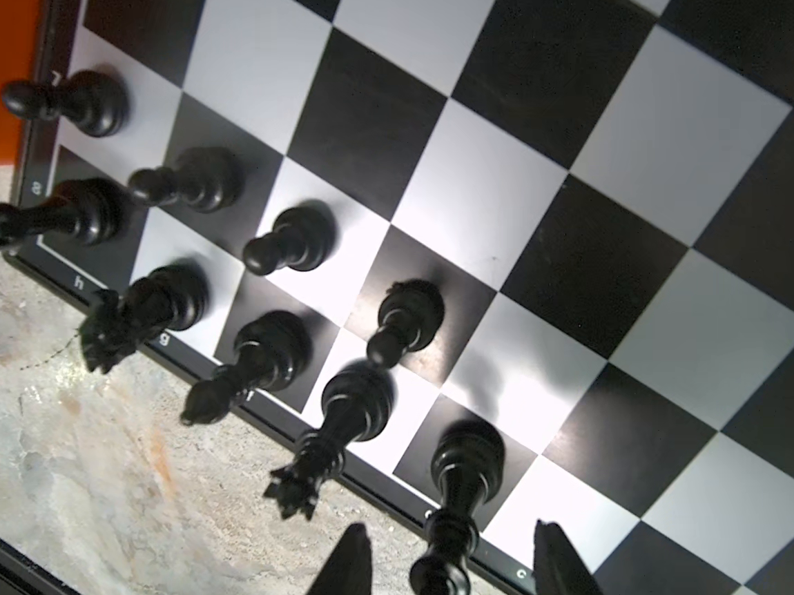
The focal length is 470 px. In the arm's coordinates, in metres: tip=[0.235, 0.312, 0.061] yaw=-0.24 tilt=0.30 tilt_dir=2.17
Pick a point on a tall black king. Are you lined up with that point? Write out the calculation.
Tall black king: pixel (461, 471)
Where the gripper would land: (457, 500)
Error right in the image ~ -0.001 m
Error up in the image ~ -0.002 m
Image right, in the arm's axes = (cos(yaw), sin(yaw)) = (cos(-0.24), sin(-0.24)) = (0.971, -0.238)
Image up, in the arm's axes = (-sin(yaw), cos(yaw)) = (0.238, 0.971)
Move = error right * image right + error up * image up = -0.001 * (0.971, -0.238) + (-0.002) * (0.238, 0.971) = (-0.001, -0.002) m
Goal = tip + move = (0.235, 0.312) + (-0.001, -0.002) = (0.234, 0.310) m
Length of the move = sqrt((-0.001)**2 + (-0.002)**2) = 0.002 m
Lined up (within 0.02 m)? 0.002 < 0.02, so yes
